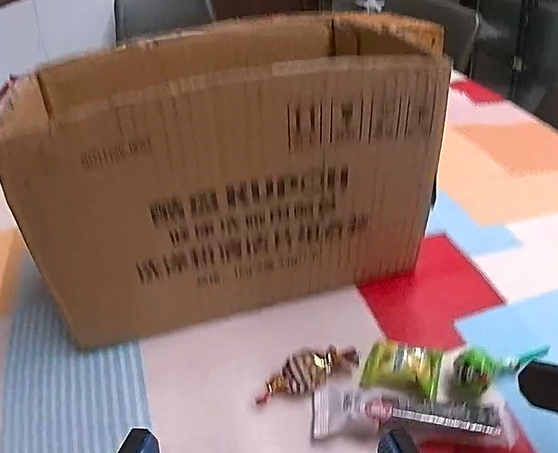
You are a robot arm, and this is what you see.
Not the pixel distance, the real one: how far is the surface at column 260, row 196 from the surface at column 468, row 357?
Answer: 5.3 in
Not the pixel distance, the real one: how far is the surface at column 214, row 122 from the surface at column 121, row 86?
Answer: 5.8 in
Not the pixel distance, the real one: how far is the surface at column 181, row 358 from the surface at column 69, row 25?
Answer: 73.6 in
What's the z-distance of the surface at column 468, row 357 from the camera?
Answer: 8.2 in
the depth at the surface at column 260, row 196?
Answer: 8.6 in
How far back from the lens is the surface at column 121, row 86?
Answer: 11.6 in
distance from camera to the surface at column 214, row 122?
Answer: 7.5 in
